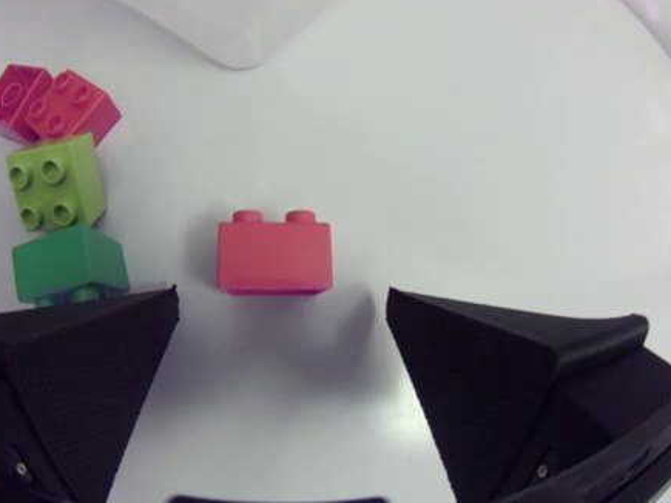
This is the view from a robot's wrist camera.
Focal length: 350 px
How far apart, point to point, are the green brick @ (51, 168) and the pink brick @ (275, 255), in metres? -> ~0.082 m
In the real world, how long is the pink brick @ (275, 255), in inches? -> ~1.2 in
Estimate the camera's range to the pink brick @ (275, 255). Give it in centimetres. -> ~9.5 cm
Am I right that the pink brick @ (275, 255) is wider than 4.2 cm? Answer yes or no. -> no
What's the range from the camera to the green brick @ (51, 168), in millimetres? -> ~101 mm
